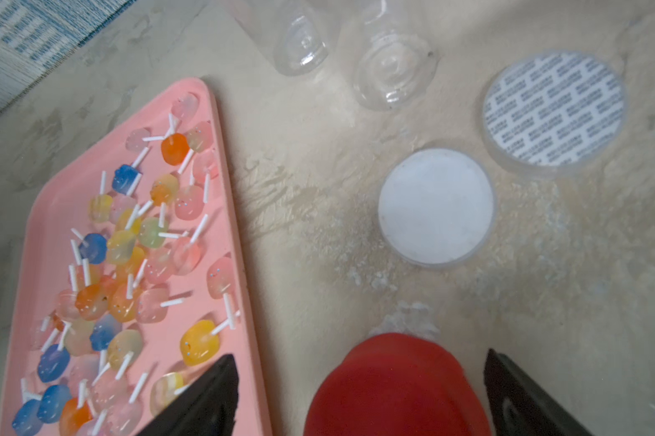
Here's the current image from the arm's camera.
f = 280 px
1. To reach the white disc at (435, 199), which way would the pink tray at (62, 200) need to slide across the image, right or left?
right
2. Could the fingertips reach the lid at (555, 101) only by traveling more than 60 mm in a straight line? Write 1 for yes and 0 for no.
1
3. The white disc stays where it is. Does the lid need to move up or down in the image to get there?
down
